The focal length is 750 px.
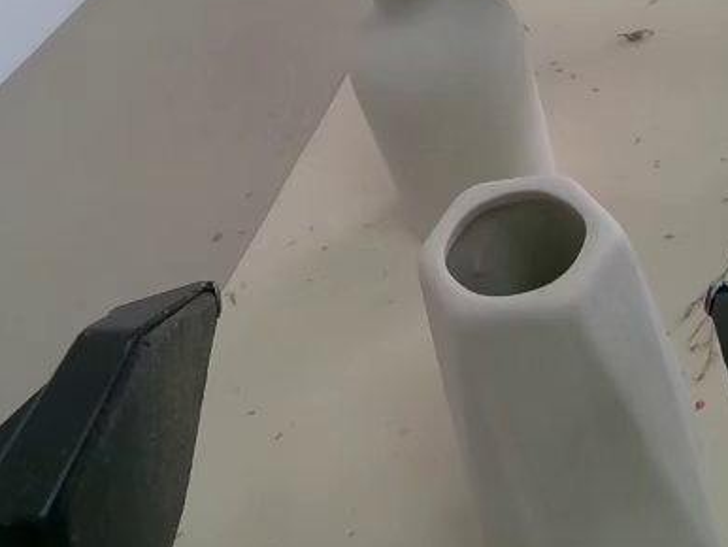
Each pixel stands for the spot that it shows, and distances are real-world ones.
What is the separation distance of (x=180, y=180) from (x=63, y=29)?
0.393 meters

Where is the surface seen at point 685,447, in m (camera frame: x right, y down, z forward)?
(0.083, 0.045, 0.190)

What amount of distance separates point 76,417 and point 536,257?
120 millimetres

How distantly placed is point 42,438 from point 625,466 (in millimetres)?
151

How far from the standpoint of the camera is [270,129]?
0.494m

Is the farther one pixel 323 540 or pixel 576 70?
pixel 576 70

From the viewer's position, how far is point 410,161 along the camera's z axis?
31.9 cm

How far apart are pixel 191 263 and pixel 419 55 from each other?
0.202 m

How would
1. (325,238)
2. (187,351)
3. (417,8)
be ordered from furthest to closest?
(325,238) → (417,8) → (187,351)

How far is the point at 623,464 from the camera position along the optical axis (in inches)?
7.08

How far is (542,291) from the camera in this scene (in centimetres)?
14.8

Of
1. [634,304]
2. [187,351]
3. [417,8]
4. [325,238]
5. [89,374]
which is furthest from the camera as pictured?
[325,238]

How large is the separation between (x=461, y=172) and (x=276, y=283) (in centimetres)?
12.4

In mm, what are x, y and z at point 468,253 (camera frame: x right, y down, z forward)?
(24, -5, 170)

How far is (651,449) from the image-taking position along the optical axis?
180 millimetres

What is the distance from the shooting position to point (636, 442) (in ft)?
0.578

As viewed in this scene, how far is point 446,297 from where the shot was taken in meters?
0.154

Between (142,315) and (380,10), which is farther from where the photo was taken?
(380,10)

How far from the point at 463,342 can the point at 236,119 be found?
1.296 feet

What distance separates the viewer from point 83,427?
6.7 cm

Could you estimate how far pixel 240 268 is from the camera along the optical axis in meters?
0.411

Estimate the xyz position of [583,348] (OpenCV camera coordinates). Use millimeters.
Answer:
(46, 16, 155)

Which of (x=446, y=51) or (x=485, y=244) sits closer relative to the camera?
(x=485, y=244)
